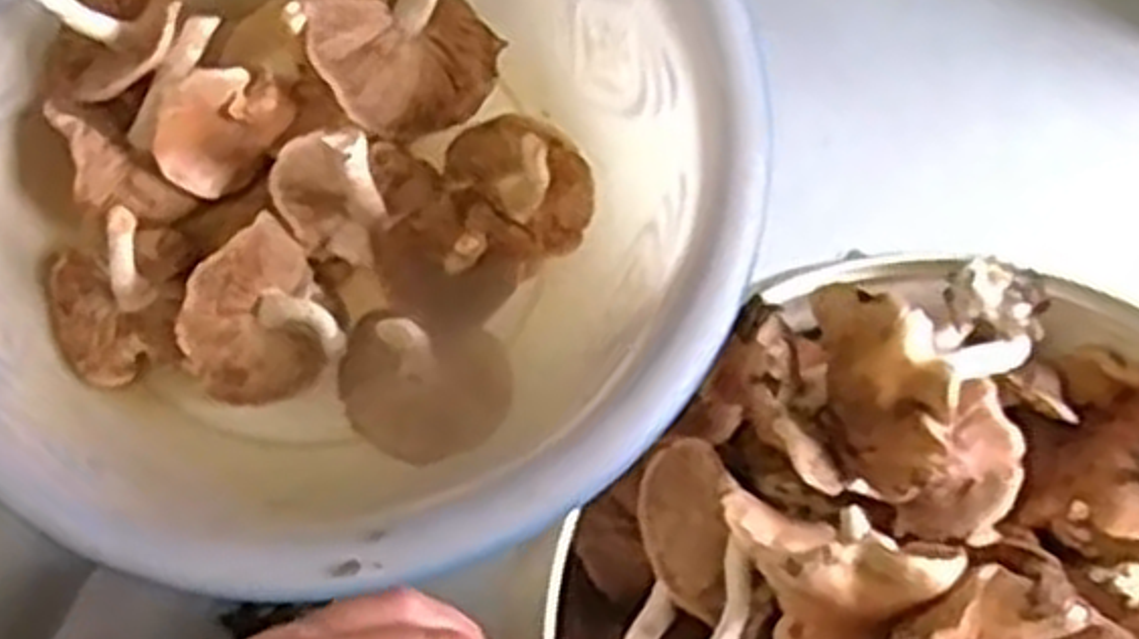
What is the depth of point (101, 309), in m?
0.54
